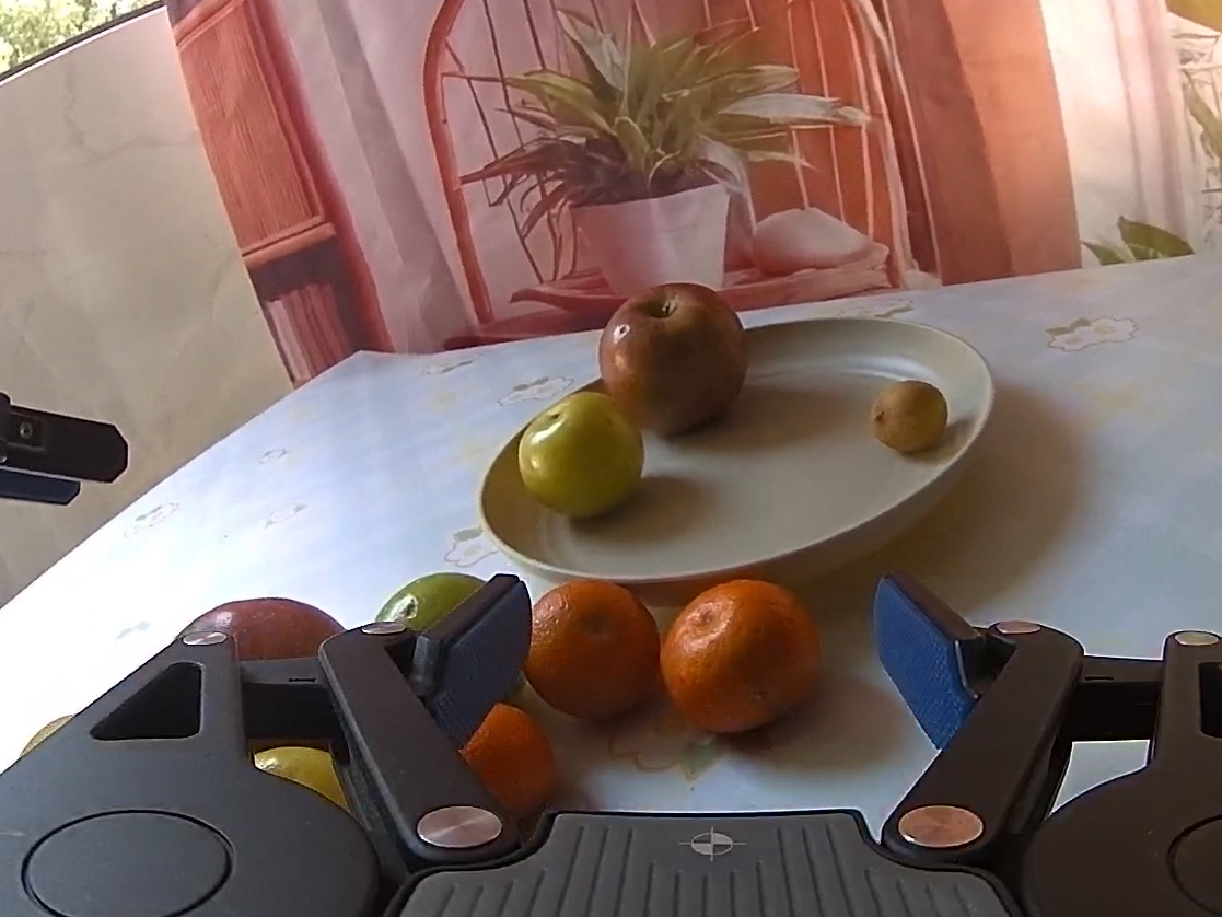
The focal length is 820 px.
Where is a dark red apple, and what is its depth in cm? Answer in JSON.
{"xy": [262, 626], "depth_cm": 19.1}
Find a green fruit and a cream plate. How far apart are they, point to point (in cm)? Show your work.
Green fruit: at (578, 449), depth ≈ 29.3 cm
Cream plate: at (784, 488), depth ≈ 29.3 cm
Gap in the image plane ≈ 7.6 cm
Depth gap = 29.3 - 29.3 = 0.0 cm
Distance = √(gap in the image plane² + depth gap²) = √(7.6² + 0.0²) = 7.6 cm
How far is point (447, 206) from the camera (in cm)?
70.5
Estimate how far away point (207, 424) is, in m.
0.992
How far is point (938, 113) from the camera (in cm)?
53.7
